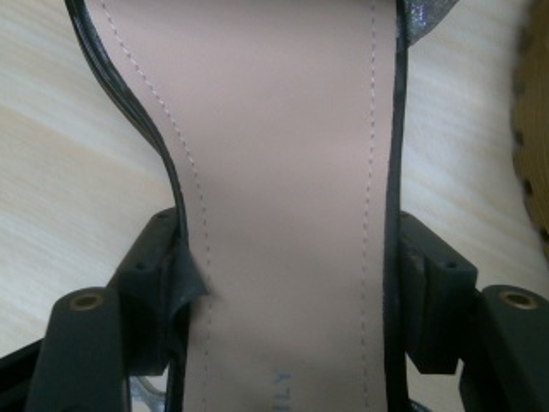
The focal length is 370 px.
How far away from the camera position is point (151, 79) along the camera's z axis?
77 millimetres

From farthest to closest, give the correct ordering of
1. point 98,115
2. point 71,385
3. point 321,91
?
1. point 98,115
2. point 321,91
3. point 71,385

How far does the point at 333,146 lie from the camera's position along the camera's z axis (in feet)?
0.264

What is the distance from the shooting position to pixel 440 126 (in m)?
0.153

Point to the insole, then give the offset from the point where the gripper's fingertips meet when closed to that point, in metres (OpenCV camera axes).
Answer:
(285,172), offset (0.003, -0.014, -0.033)

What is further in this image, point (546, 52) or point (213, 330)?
point (546, 52)

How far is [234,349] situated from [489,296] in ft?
0.166

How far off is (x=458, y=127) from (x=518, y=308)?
10.3 centimetres

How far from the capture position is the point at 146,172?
159mm

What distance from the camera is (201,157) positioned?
0.079 meters

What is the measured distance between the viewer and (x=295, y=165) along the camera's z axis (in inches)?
3.16

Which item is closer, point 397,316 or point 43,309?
point 397,316

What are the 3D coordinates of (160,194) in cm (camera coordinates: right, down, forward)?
(-5.0, -0.5, 16.0)

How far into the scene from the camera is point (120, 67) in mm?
77

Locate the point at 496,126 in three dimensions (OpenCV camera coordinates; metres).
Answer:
(0.086, -0.031, 0.152)

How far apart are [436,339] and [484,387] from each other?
11 mm

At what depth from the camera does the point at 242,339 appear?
80 millimetres

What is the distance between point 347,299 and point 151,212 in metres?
0.107
